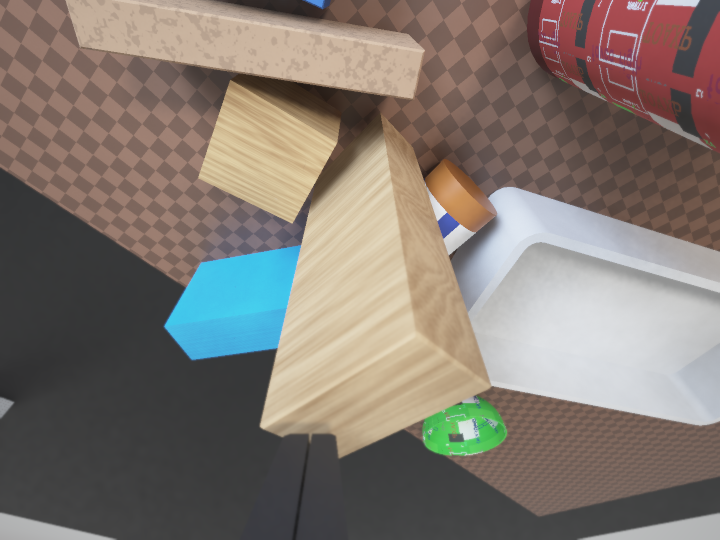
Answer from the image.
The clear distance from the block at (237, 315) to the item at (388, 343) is 1.9 inches.
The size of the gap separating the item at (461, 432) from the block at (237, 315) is 7.4 inches.
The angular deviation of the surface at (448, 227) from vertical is 83 deg.
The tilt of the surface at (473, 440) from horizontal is 76 deg.
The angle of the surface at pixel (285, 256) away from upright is 0 deg.
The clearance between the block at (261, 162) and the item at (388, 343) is 0.2 inches.
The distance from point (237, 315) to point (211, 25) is 5.8 inches.
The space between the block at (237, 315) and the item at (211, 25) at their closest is 4.8 inches.
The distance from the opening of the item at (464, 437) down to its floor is 1.4 inches.
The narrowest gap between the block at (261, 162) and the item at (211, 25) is 0.2 inches.
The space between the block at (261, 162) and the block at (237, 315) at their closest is 1.9 inches.
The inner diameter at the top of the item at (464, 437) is 3.2 inches.
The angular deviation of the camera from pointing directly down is 39 deg.
